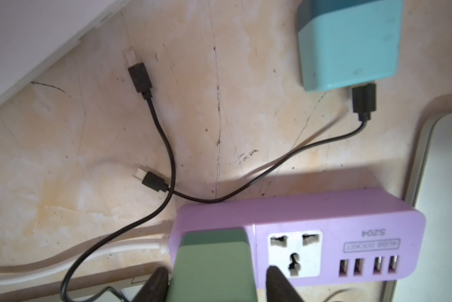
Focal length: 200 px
Tell me how far the end effector's fingertips are from the green charger @ (211, 299). Give it in cm.
1.5 cm
how much do we shift the wrist sideways to center the fingers on the purple power strip @ (327, 214)
Give it in cm.
6.9 cm to the right
What is the forward (approach-axis) distance from the jaw tips to the purple power strip @ (327, 214)? Give it in cm.
3.4 cm
In the gripper frame, what's the up/down move from the current aim to the purple power strip @ (327, 214)? Give it in cm.
0.8 cm up
